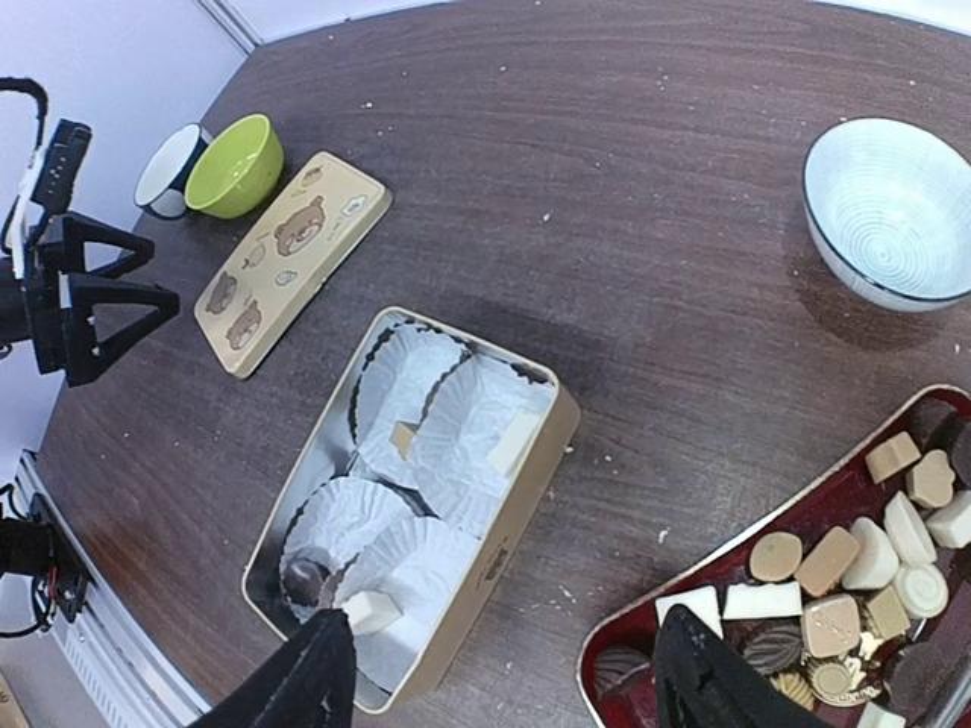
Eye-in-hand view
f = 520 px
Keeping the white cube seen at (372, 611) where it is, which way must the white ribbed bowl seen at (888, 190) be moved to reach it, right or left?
left
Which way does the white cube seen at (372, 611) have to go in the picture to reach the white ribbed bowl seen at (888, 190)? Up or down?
up
